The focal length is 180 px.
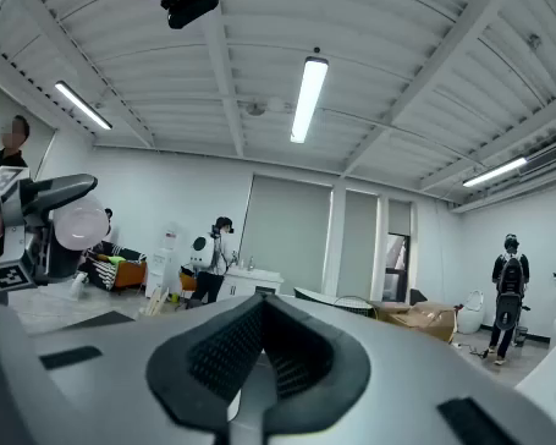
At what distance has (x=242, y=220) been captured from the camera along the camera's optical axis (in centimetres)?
302.5

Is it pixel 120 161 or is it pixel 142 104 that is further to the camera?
pixel 120 161

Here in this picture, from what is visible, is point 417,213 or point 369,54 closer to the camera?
point 369,54

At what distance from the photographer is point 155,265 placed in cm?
251.4

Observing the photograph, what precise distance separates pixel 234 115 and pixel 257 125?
43.6 centimetres

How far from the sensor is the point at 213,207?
119.25 inches

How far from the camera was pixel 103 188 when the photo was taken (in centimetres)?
287.9

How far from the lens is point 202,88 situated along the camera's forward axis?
1.733 meters

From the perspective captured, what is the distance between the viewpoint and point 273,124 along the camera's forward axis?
2299 millimetres

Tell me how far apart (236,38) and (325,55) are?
2.622 ft

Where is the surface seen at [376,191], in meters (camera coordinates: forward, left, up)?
(3.243, -1.879, 0.566)

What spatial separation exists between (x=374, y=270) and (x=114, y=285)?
164.11 inches

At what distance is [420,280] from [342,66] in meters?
3.684

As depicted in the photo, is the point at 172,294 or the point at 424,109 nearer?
the point at 424,109

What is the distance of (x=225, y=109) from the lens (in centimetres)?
184.4

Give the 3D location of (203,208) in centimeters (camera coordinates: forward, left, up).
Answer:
(301.3, 128.0, 23.2)

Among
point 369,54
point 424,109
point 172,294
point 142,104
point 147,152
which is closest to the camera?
point 369,54

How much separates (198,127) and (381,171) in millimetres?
3233

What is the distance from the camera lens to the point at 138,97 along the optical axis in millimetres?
1803

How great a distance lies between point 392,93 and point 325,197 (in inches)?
80.25

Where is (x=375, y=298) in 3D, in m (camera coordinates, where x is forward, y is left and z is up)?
(2.907, -1.685, -1.332)

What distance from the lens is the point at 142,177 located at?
118.17 inches

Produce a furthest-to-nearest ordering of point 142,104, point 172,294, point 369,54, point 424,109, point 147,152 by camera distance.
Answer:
point 147,152 > point 172,294 > point 142,104 > point 424,109 > point 369,54
